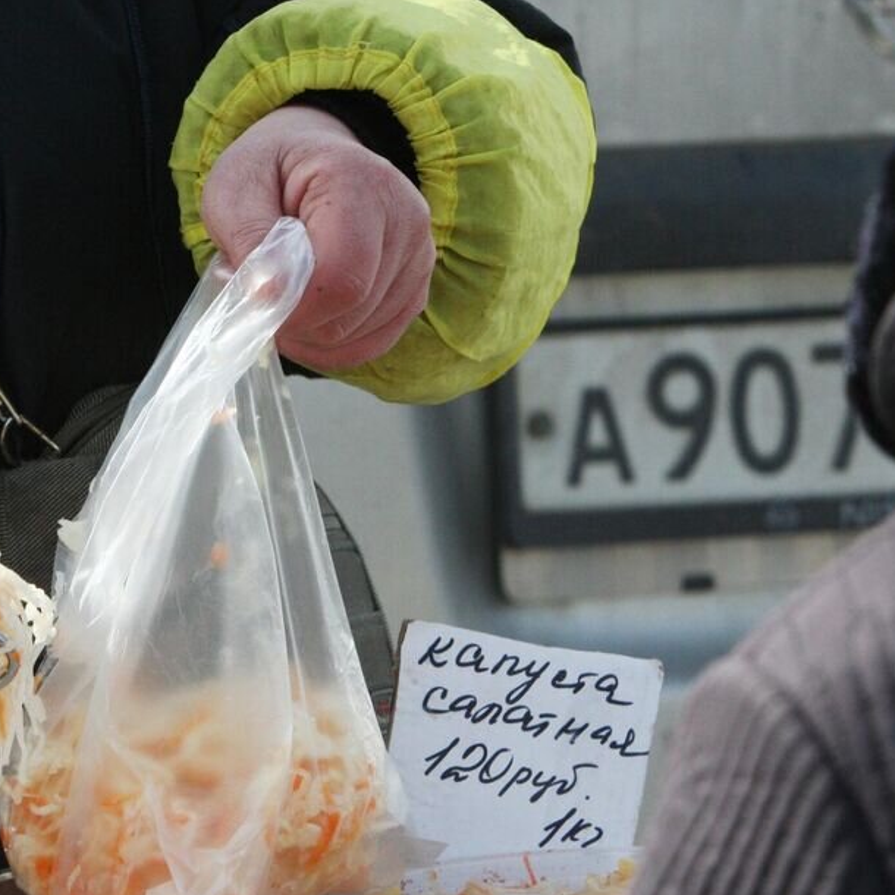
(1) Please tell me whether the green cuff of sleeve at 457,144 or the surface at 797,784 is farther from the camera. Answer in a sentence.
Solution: As for the green cuff of sleeve at 457,144 and the surface at 797,784, the farther away is the green cuff of sleeve at 457,144.
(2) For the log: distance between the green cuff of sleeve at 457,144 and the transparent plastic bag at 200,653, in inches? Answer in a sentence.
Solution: The green cuff of sleeve at 457,144 and the transparent plastic bag at 200,653 are 9.6 inches apart.
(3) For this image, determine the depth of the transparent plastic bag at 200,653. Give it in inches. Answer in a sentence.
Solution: The transparent plastic bag at 200,653 lies at roughly 45.6 inches from the camera.
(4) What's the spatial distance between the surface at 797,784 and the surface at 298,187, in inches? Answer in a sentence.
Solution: Going straight from the surface at 797,784 to the surface at 298,187 covers 22.2 inches.
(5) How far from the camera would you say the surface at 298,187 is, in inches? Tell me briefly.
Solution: The surface at 298,187 sits 46.9 inches from the camera.
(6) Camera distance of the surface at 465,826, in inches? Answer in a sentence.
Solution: From where the picture was taken, the surface at 465,826 is about 47.6 inches away.
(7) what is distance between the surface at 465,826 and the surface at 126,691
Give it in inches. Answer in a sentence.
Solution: The segment joining the surface at 465,826 and the surface at 126,691 has a length of 6.2 inches.
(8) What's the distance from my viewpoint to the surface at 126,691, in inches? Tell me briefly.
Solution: The surface at 126,691 is at a depth of 45.4 inches.
